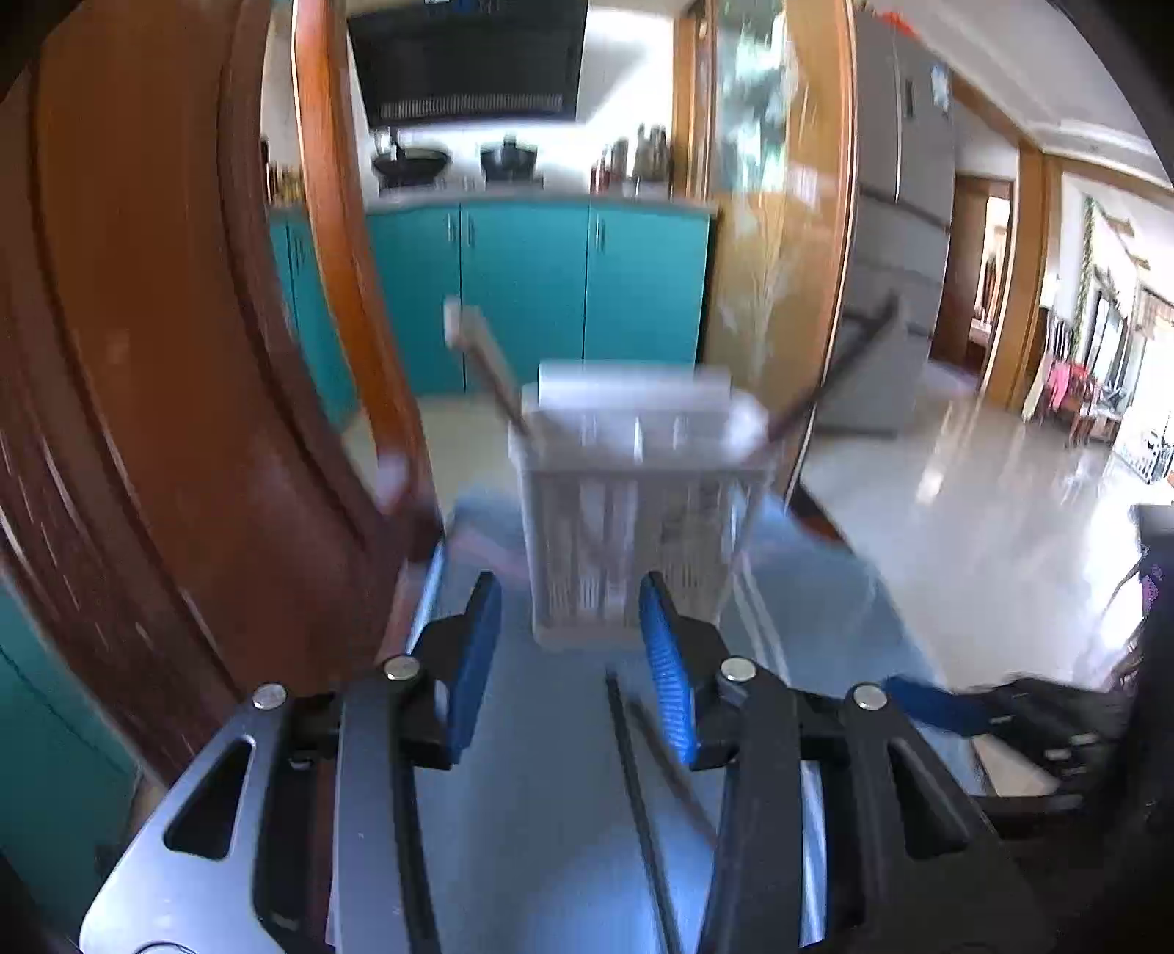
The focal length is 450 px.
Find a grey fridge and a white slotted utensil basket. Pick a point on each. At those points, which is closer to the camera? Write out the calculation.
Grey fridge: at (907, 256), depth ≈ 120.2 cm
White slotted utensil basket: at (637, 478), depth ≈ 23.3 cm
Compare the depths: 23.3 < 120.2
Answer: white slotted utensil basket
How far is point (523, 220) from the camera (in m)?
1.272
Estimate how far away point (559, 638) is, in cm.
30.8
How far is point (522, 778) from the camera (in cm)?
21.5
